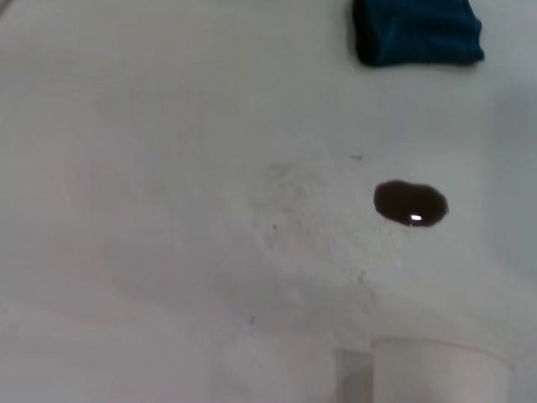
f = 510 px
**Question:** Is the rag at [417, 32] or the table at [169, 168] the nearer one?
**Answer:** The table.

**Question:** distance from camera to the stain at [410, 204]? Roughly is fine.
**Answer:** 37 cm.

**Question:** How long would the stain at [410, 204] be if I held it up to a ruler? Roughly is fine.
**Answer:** 5 cm.

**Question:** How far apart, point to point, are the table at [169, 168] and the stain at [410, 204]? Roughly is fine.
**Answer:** 18 cm.

